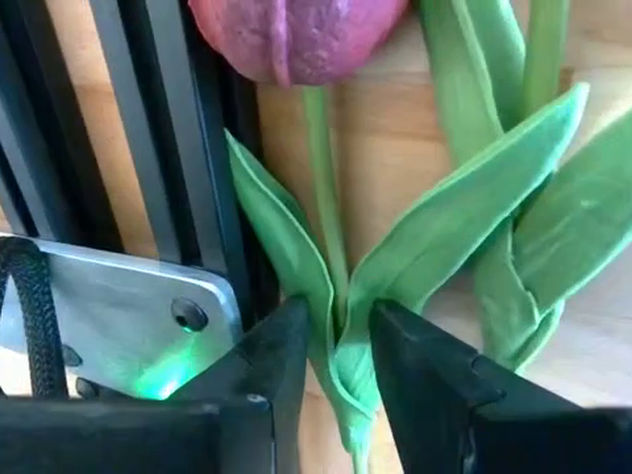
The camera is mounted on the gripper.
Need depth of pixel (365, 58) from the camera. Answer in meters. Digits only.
0.079
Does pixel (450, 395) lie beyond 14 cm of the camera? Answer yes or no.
No.
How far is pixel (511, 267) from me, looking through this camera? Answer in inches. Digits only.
3.8
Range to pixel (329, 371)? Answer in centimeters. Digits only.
11.7
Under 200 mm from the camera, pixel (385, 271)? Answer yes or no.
Yes.
